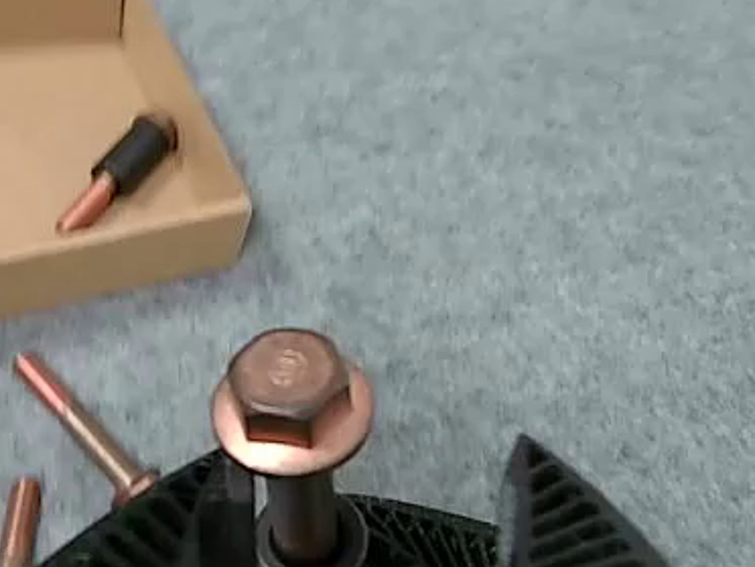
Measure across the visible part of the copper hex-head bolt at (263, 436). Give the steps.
Physical span ≈ 1.8 cm
Edge pixels: (214, 422), (345, 460)
Apparent span = sqrt((345 - 214)^2 + (460 - 422)^2) = 136 px
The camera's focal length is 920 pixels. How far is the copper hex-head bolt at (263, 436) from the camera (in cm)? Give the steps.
Distance = focal length * physical span / apparent span = 920 * 1.8 / 136 = 12.2 cm
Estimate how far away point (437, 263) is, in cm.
40.8
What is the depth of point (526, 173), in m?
0.442
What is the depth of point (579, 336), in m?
0.403
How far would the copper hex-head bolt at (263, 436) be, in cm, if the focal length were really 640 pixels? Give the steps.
Distance = focal length * physical span / apparent span = 640 * 1.8 / 136 = 8.5 cm
